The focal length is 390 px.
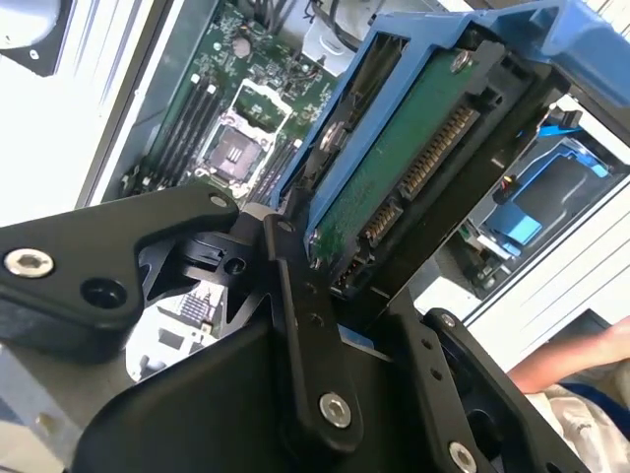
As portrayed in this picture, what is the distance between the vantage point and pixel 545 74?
8.1 centimetres

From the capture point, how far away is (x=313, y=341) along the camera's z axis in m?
0.08

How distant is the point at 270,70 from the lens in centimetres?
45.6

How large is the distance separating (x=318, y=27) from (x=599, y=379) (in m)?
1.31

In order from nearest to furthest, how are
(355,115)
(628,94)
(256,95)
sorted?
(628,94) → (355,115) → (256,95)

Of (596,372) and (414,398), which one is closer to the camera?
(414,398)

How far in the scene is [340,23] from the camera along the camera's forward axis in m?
0.35

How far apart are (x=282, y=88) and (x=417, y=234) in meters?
0.41

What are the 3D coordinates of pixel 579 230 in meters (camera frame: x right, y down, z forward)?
(0.262, -0.005, 0.381)

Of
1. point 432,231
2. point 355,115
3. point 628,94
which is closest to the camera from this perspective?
point 628,94

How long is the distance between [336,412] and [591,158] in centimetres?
40.8

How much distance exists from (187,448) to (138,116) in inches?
14.96

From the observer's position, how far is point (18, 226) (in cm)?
7.0

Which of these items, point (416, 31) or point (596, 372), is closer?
point (416, 31)

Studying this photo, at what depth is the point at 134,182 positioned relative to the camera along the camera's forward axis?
1.668 ft

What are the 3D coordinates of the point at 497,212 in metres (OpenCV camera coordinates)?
(0.198, -0.024, 0.418)

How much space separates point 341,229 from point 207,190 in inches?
1.57

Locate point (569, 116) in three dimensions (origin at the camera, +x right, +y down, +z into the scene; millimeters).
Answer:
(204, -94, 308)

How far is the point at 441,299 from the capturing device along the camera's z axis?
0.42 m

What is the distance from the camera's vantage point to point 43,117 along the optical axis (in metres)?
0.51

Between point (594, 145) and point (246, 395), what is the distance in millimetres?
395

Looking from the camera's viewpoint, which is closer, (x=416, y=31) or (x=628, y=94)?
(x=628, y=94)

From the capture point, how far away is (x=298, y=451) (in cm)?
6.2
